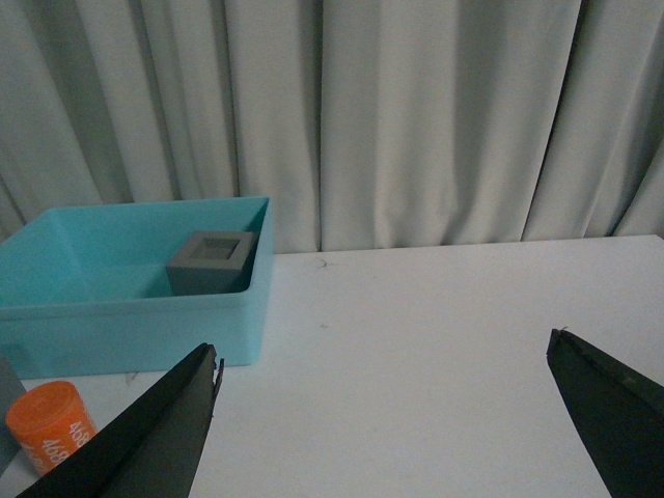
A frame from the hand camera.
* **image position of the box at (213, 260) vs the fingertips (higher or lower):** Higher
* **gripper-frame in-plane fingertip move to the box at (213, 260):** Left 147 mm; down 177 mm
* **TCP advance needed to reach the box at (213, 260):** 334 mm
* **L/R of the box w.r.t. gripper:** Left
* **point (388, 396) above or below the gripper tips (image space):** Below
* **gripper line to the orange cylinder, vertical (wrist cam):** Down 189 mm
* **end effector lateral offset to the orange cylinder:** Left 217 mm
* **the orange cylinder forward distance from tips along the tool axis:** 120 mm
